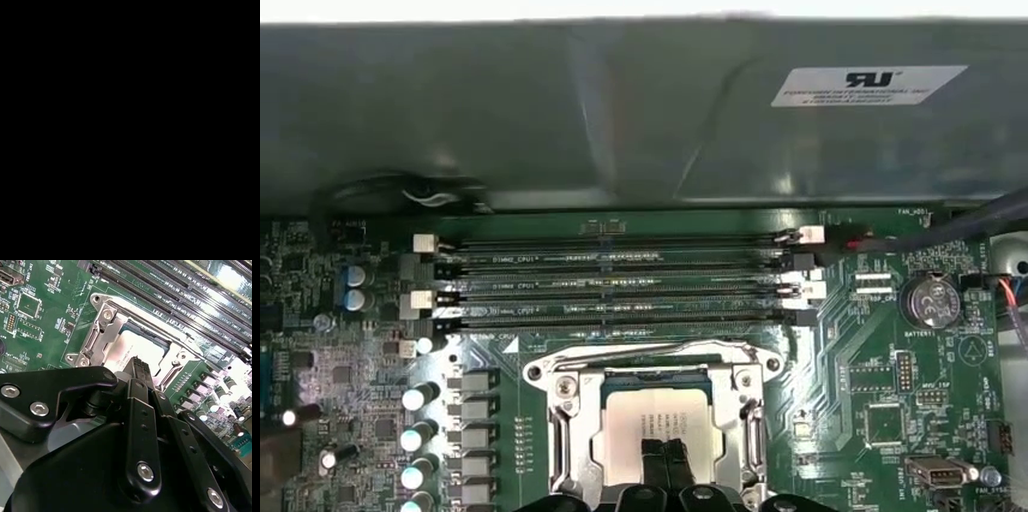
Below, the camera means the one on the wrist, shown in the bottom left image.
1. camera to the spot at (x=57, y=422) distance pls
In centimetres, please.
9.5
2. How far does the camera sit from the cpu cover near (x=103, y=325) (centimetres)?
16.1
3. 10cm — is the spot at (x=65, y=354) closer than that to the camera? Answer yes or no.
No.
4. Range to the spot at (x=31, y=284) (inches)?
5.9
